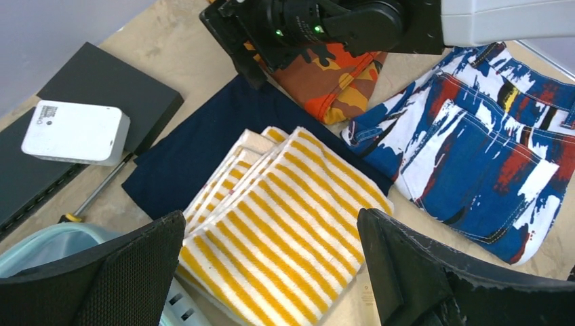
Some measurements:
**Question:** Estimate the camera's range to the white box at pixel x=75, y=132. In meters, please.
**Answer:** roughly 0.343 m

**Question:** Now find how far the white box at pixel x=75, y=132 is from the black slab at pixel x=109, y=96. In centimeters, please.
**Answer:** roughly 6.8 cm

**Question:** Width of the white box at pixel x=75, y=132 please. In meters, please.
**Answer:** roughly 0.074 m

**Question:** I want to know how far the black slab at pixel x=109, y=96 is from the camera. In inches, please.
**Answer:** roughly 15.1 in

